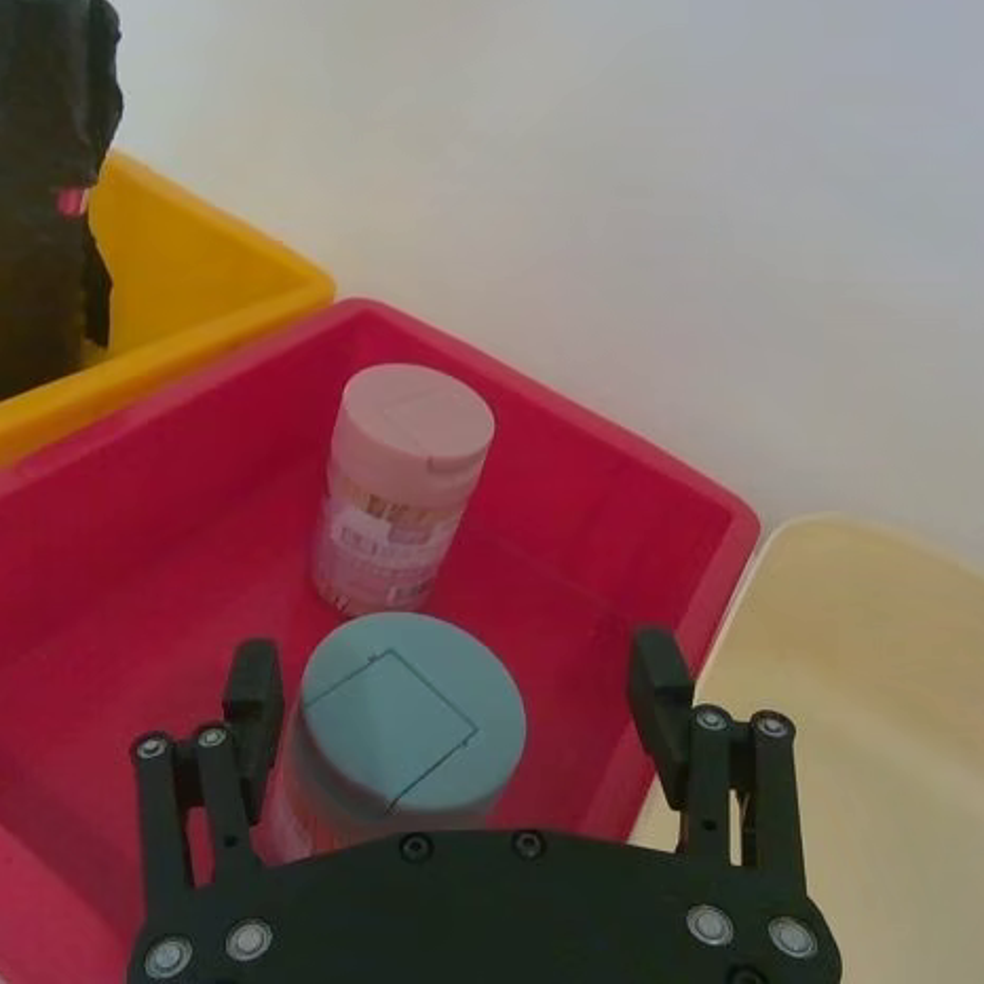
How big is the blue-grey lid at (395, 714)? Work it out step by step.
Physical size ≈ 4.8 cm
Edges: (300, 718), (522, 709)
Apparent size = √((522 − 300)² + (718 − 709)²) = 222 px
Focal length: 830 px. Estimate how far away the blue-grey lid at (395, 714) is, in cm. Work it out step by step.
Distance from the camera = focal length × physical size ÷ apparent size = 830 × 4.8 ÷ 222 = 17.9 cm
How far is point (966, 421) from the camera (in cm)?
33.5
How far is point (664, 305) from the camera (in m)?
0.38
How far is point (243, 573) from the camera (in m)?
0.30
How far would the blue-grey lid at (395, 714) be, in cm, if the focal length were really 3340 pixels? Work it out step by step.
Distance from the camera = focal length × physical size ÷ apparent size = 3340 × 4.8 ÷ 222 = 72.2 cm
